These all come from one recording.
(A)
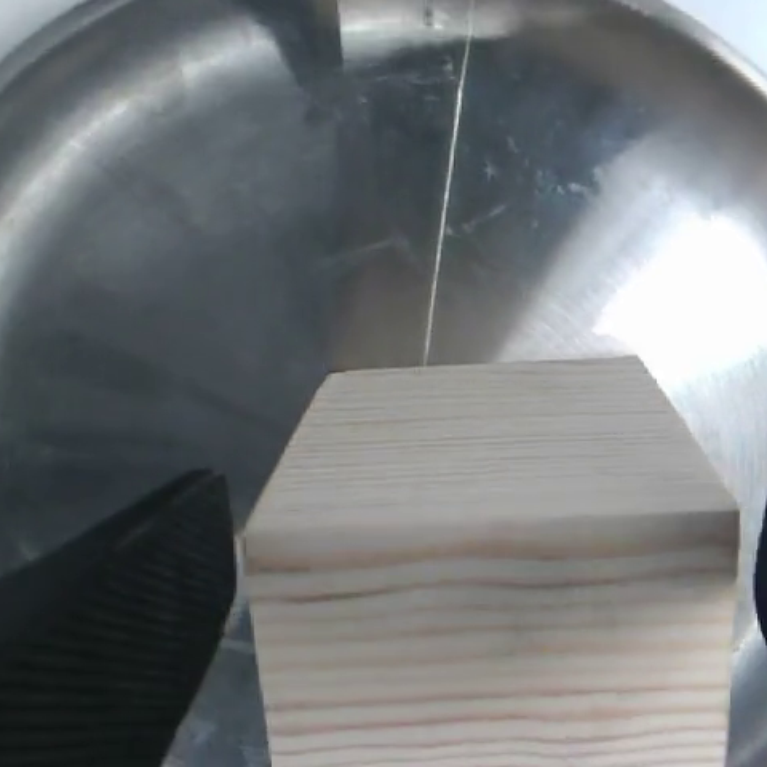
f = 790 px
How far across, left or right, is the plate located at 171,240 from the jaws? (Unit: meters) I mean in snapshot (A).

0.07 left

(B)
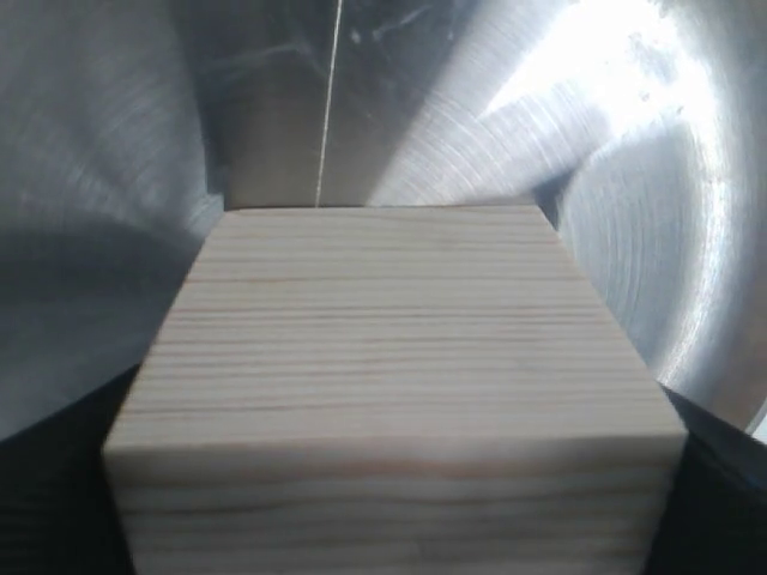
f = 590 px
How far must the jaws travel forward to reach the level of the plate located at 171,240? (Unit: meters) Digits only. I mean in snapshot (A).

0.08

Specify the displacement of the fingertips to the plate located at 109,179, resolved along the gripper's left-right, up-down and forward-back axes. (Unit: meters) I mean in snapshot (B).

0.06 left, 0.04 up, 0.04 forward

